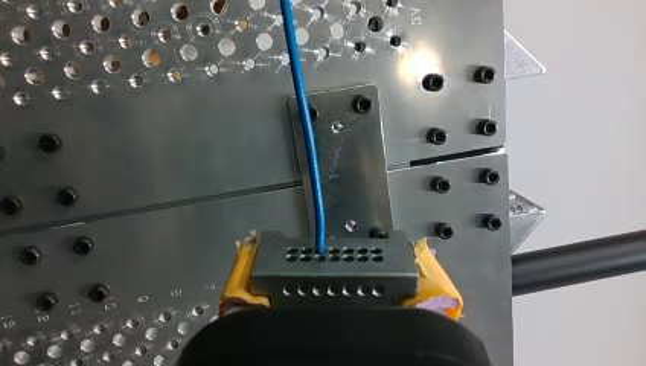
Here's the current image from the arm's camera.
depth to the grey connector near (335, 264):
4.5 in
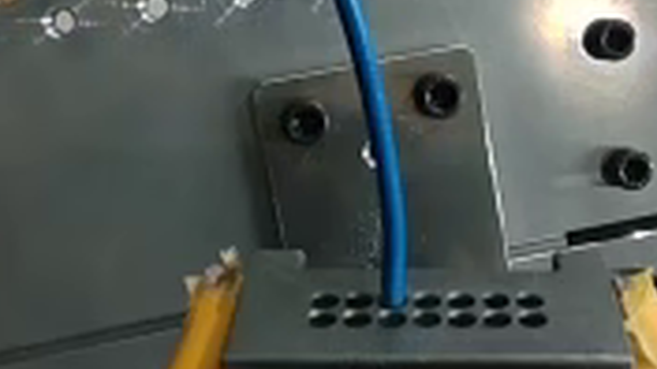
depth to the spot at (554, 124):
10.1 in
